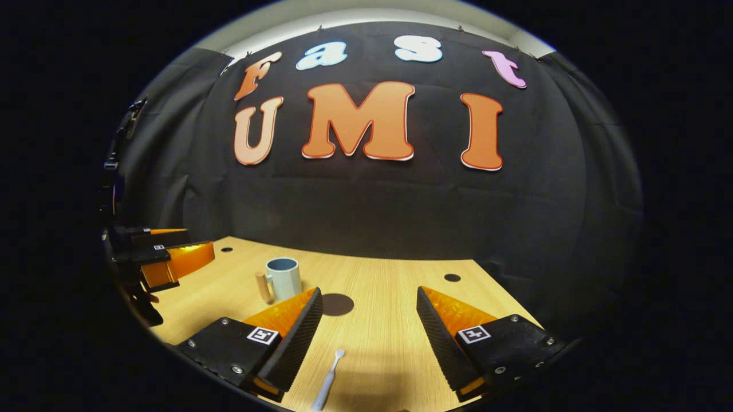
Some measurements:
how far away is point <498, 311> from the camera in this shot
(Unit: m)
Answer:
0.268 metres.
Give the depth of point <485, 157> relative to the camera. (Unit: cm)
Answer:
46.9 centimetres.
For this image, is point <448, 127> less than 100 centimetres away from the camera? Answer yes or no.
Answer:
Yes.
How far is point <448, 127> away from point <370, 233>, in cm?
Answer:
45.8 centimetres.
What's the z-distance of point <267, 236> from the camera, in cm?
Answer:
66.3 centimetres.
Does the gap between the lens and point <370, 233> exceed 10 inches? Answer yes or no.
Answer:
Yes.
